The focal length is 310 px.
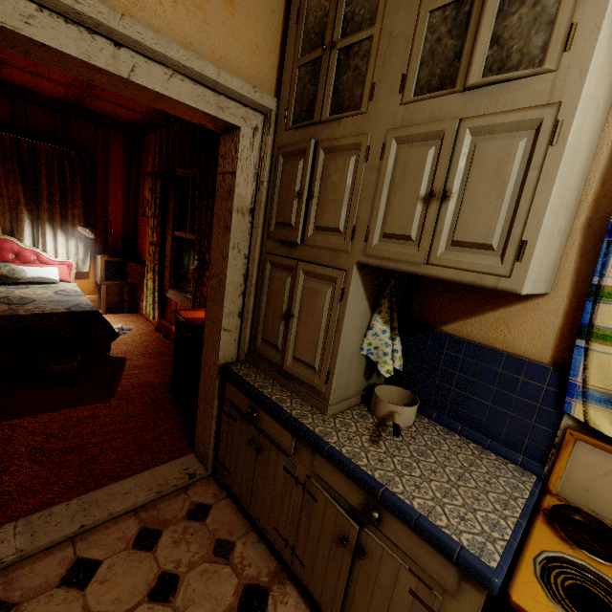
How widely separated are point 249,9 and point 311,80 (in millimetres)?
461

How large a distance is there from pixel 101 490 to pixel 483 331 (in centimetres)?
225

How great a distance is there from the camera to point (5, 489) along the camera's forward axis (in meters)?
1.72

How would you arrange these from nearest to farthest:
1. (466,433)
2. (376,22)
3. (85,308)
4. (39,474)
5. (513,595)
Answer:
(513,595)
(376,22)
(466,433)
(39,474)
(85,308)

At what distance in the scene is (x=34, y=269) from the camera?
4031 millimetres

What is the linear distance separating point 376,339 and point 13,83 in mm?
5367

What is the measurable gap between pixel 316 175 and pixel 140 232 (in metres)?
4.51

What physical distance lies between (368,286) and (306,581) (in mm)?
1357

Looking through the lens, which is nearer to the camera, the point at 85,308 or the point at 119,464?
the point at 119,464

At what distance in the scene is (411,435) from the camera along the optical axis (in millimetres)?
1399

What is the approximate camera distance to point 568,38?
793 mm

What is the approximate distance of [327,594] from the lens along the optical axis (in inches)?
49.7

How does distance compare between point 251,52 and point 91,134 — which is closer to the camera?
point 251,52

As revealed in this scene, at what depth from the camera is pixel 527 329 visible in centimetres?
130

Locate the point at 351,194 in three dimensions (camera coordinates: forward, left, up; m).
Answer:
(1.32, -0.20, 0.48)

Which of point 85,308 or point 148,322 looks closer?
point 85,308

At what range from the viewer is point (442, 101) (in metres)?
1.03

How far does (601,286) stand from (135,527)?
237 cm

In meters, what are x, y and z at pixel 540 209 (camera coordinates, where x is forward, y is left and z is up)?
(0.85, -0.65, 0.27)

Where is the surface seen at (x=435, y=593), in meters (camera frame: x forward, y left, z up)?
(0.95, -0.40, -0.89)

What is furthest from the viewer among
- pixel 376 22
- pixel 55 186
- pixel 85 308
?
pixel 55 186

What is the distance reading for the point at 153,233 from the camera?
405cm

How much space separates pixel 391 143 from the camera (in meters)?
1.16
